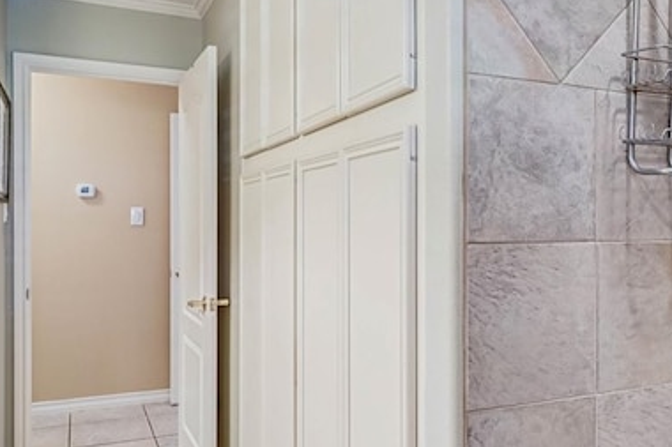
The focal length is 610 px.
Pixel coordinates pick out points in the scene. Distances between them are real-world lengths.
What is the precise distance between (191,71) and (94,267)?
1945 millimetres

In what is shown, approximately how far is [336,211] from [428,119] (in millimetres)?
503

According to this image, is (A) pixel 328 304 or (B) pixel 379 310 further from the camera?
(A) pixel 328 304

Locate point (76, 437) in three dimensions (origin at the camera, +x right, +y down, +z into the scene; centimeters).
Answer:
(-158, 132, 381)

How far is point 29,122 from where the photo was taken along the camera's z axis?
3.26 metres

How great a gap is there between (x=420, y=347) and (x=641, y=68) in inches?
31.1

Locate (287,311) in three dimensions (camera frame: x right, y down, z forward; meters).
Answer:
(-0.16, 0.29, 2.00)

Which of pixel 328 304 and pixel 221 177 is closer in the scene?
pixel 328 304

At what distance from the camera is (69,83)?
170 inches

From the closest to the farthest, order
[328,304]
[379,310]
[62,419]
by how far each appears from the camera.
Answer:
[379,310]
[328,304]
[62,419]

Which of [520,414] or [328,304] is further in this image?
[328,304]

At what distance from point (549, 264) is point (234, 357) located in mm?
1787

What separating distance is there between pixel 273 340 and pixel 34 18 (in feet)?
7.46

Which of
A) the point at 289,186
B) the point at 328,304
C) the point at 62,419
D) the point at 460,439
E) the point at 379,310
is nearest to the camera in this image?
the point at 460,439

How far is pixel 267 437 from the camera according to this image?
2.18 m

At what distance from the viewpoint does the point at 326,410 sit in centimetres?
169

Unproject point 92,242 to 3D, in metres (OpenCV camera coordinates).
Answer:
(-1.69, 0.14, 4.39)

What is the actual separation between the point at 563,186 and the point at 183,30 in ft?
9.37

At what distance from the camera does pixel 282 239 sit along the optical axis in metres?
2.06

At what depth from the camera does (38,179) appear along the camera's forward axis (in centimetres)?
429

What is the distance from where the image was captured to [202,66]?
284 cm

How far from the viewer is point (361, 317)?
1.46 m

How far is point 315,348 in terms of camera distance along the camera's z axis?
5.80 ft
